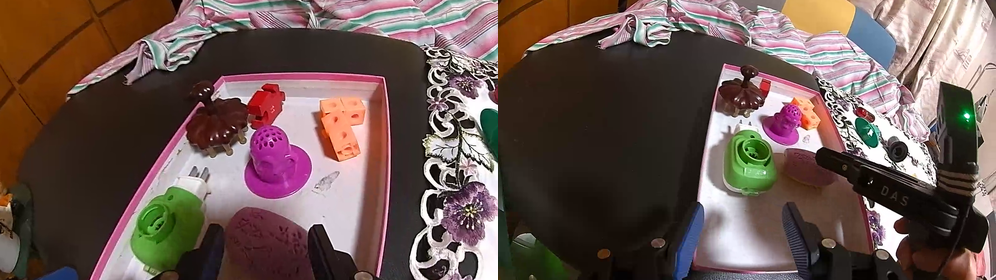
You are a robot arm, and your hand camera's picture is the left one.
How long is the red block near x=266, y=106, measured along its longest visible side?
0.048 m.

